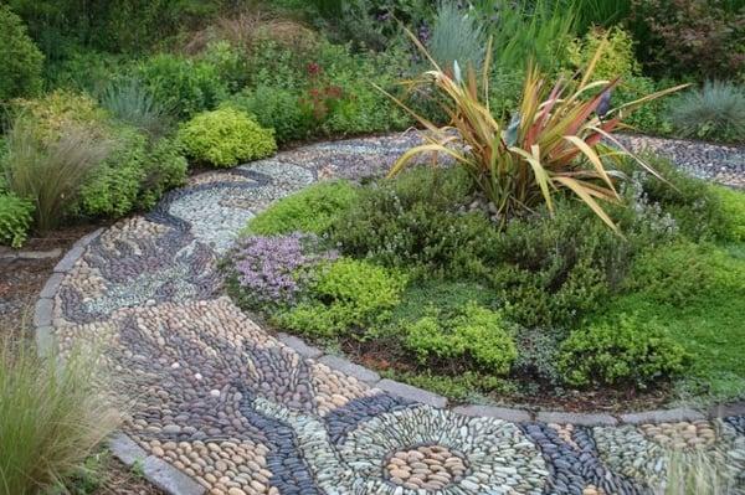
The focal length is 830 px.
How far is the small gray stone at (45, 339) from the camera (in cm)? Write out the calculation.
Edge pixels: (45, 325), (45, 356)
Physical size ≈ 14.8 cm
Size in pixels = 356 - 325 = 31 px
Depth = focal length · physical size / size in pixels = 830 · 14.8 / 31 = 396.3 cm
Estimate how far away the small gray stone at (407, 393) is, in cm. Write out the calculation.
Edge pixels: (377, 382), (446, 405)
Physical size ≈ 31.3 cm
Size in pixels = √((446 - 377)² + (405 - 382)²) = 73 px
Depth = focal length · physical size / size in pixels = 830 · 31.3 / 73 = 355.9 cm
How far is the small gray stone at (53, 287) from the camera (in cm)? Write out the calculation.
Edge pixels: (59, 273), (45, 298)
Physical size ≈ 15.8 cm
Size in pixels = √((59 - 45)² + (298 - 273)²) = 29 px
Depth = focal length · physical size / size in pixels = 830 · 15.8 / 29 = 452.2 cm
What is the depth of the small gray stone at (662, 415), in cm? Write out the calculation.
Edge pixels: (620, 420), (702, 413)
Physical size ≈ 33.8 cm
Size in pixels = √((702 - 620)² + (420 - 413)²) = 82 px
Depth = focal length · physical size / size in pixels = 830 · 33.8 / 82 = 342.1 cm
